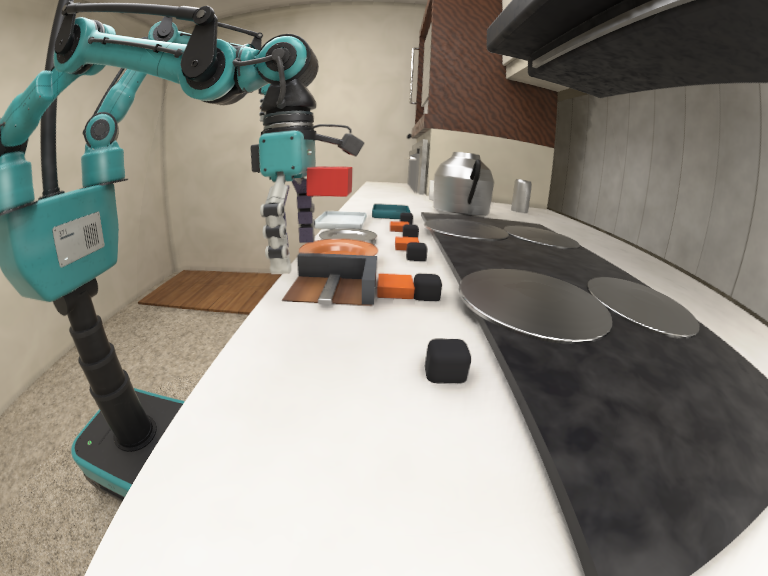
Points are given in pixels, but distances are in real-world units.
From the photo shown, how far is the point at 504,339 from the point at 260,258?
114.75 inches

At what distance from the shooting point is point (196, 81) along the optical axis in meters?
0.274

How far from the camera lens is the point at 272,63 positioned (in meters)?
0.278

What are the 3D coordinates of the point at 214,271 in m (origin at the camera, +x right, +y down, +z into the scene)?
(-1.749, -0.170, 2.928)

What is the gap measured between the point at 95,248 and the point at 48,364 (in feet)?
5.813

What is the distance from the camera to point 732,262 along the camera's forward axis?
607 millimetres

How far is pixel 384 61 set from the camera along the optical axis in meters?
2.175

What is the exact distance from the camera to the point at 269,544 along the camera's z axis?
124 mm

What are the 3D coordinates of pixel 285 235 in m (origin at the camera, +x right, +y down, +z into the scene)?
(-0.108, -0.057, 0.330)

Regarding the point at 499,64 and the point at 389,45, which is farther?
the point at 389,45

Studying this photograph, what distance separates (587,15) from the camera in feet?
1.298

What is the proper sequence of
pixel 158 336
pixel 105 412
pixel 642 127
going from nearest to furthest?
1. pixel 105 412
2. pixel 642 127
3. pixel 158 336

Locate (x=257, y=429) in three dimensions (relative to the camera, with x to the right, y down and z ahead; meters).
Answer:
(-0.094, 0.105, 0.204)

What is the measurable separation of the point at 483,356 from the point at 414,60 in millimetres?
2725

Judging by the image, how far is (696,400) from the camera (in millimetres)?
193

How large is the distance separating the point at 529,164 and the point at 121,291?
10.669ft

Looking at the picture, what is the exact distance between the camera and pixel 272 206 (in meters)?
0.310

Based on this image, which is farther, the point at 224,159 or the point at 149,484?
the point at 224,159

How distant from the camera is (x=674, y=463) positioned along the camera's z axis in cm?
13.9

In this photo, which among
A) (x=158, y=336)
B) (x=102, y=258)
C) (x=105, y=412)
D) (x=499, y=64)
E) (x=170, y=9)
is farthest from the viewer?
(x=158, y=336)

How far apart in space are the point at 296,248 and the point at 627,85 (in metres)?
2.738

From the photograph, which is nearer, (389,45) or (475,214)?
(475,214)

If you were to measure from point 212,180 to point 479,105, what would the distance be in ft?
7.960
